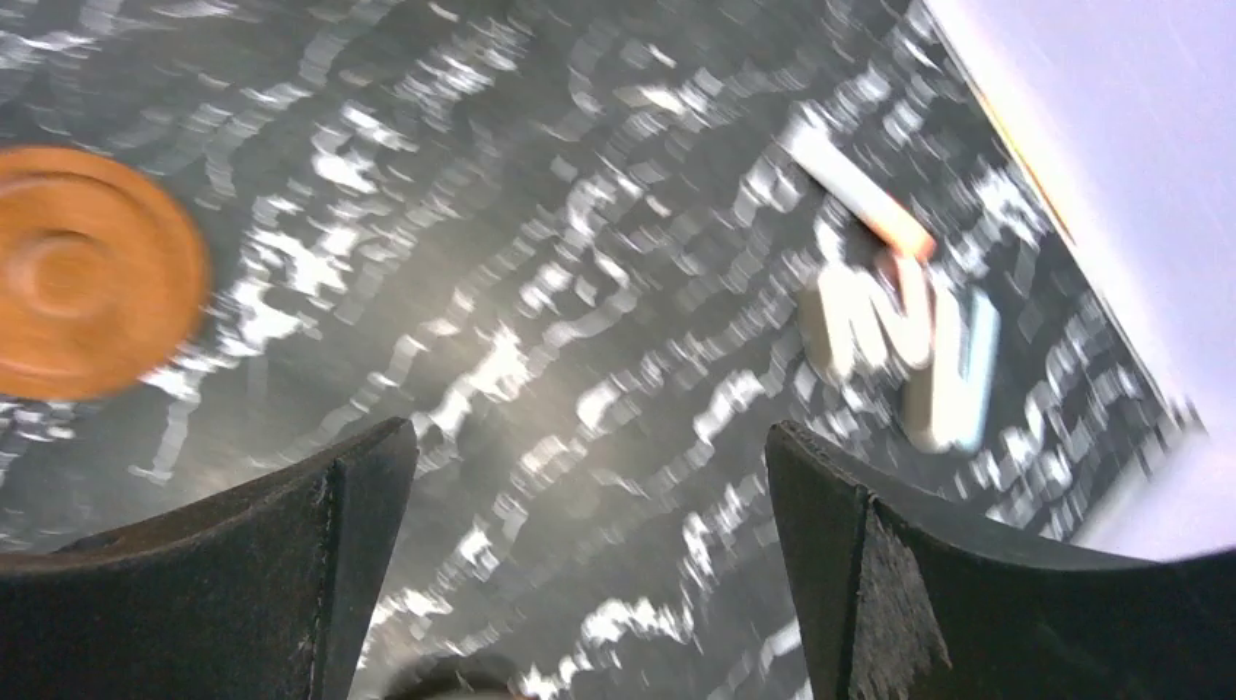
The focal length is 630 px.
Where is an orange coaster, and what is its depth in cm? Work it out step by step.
Location: (88, 270)
Endpoints: (104, 158), (104, 394)
Span in pixels = 394 − 158 = 236 px
True span ≈ 10.5 cm
Distance = focal length × true span ÷ span in pixels = 630 × 10.5 ÷ 236 = 28.0 cm
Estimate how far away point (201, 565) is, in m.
0.073
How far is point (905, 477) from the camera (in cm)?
43.2
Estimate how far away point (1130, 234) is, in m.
0.472
